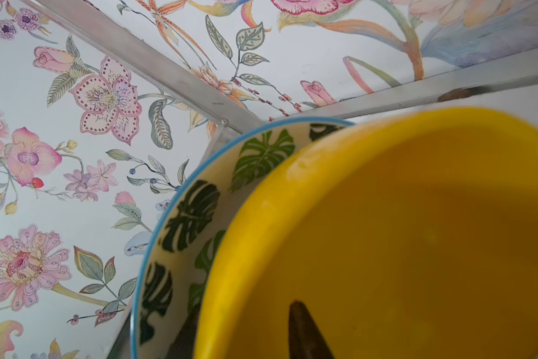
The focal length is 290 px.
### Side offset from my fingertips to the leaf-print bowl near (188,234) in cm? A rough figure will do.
left by 2

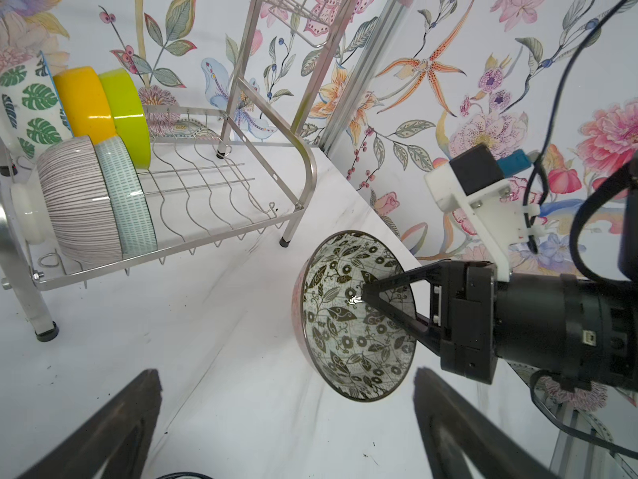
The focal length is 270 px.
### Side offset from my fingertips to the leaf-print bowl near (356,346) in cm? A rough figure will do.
right by 6

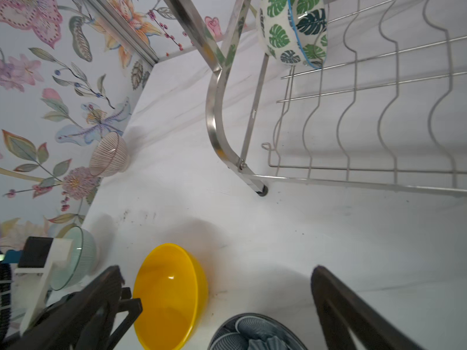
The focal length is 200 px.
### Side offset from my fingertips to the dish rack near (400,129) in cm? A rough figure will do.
right by 21

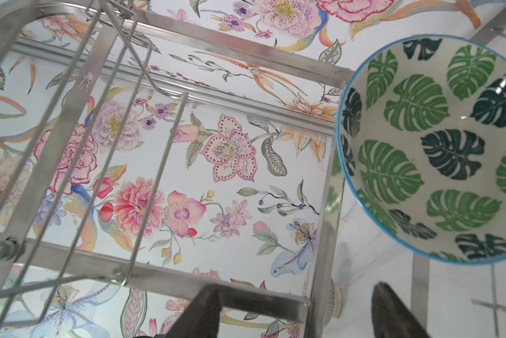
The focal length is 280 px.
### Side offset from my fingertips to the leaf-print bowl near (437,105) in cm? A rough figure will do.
right by 11

